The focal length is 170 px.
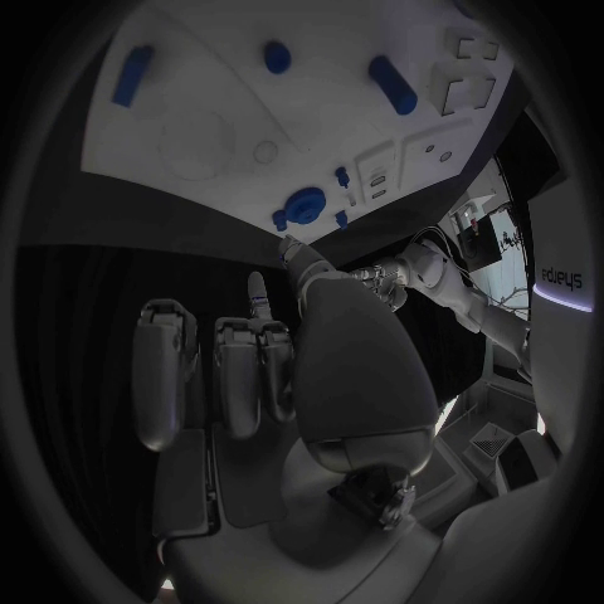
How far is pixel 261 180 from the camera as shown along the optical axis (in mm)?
166

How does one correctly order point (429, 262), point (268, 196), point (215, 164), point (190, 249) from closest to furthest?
point (215, 164)
point (268, 196)
point (190, 249)
point (429, 262)

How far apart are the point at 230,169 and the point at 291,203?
92 millimetres

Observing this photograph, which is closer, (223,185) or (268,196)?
(223,185)

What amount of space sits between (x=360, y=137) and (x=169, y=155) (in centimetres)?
18.2

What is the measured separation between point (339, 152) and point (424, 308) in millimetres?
1245

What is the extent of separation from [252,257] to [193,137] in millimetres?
263

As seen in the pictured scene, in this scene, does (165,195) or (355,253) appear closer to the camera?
(165,195)

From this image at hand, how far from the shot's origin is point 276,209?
225 millimetres

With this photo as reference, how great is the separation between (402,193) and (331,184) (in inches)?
6.45

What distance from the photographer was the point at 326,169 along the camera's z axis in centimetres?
17.8

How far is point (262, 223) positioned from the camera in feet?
0.806

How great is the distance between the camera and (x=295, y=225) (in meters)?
0.286

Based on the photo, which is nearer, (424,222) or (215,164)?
(215,164)

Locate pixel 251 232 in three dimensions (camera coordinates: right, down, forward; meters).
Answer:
(-0.075, -0.089, 0.259)

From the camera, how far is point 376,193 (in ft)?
0.773

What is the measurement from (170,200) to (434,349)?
1487 mm

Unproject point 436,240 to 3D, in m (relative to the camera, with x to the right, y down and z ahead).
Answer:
(1.076, -0.375, 1.021)

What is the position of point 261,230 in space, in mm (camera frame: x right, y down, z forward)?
(-60, -93, 265)

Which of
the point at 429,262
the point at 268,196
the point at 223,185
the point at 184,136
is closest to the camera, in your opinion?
the point at 184,136

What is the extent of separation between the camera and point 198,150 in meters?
0.104

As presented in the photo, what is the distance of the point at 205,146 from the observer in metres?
0.104

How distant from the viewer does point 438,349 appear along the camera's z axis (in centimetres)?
99.2
